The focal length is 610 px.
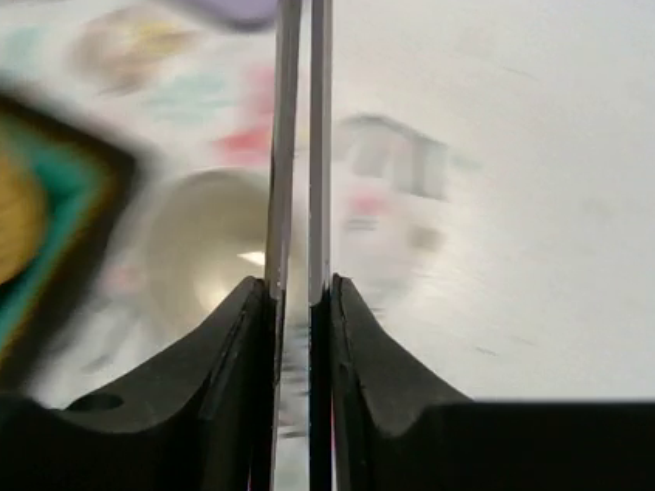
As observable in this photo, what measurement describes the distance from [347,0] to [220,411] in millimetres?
340

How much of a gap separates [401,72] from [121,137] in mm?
177

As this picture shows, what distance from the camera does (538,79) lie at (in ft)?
1.213

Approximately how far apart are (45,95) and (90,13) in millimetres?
60

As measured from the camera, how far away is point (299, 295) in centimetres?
34.9

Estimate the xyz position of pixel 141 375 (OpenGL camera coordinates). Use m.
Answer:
(-0.027, -0.019, -0.088)

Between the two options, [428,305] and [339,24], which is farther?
[339,24]

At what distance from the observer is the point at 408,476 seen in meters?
0.048

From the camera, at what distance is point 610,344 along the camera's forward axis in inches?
13.70

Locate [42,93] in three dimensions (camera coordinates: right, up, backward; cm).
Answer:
(-17.8, 9.5, -37.3)

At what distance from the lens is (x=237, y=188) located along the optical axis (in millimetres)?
362

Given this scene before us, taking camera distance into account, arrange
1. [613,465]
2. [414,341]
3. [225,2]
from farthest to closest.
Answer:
[225,2], [414,341], [613,465]

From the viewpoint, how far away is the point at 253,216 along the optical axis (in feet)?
1.176

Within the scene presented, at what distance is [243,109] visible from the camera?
1.210 feet

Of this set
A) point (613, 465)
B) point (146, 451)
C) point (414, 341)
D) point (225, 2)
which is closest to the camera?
point (613, 465)

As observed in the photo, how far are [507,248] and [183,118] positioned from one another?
0.210m

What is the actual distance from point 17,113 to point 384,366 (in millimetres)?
357

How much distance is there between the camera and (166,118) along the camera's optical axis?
369 mm

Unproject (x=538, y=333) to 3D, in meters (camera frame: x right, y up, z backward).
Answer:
(0.121, -0.050, -0.349)

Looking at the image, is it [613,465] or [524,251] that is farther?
[524,251]

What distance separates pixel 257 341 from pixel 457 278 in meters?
0.243

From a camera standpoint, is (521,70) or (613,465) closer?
(613,465)

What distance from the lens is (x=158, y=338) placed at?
0.350 metres
